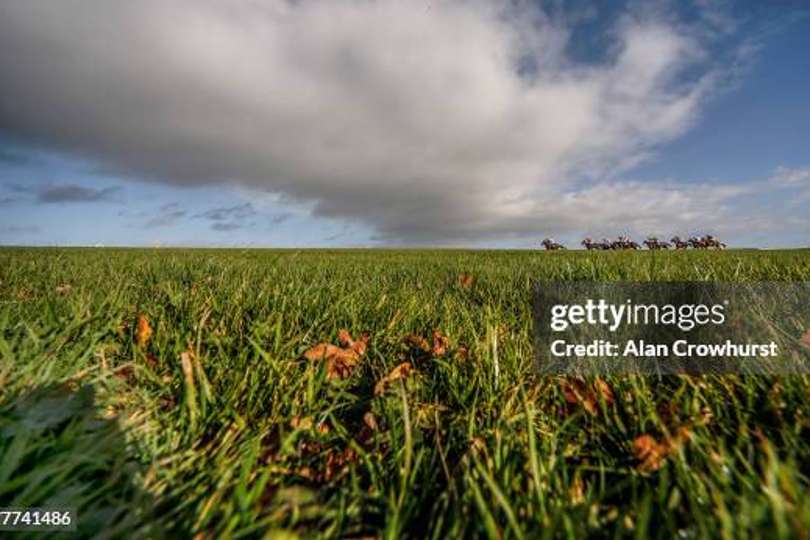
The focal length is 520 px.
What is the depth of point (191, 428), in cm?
54.3
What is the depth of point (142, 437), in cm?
51.7
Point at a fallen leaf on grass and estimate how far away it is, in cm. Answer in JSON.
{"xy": [665, 445], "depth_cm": 49.8}
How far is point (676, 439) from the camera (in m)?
0.492
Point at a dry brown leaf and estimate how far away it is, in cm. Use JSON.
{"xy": [339, 355], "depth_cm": 70.0}
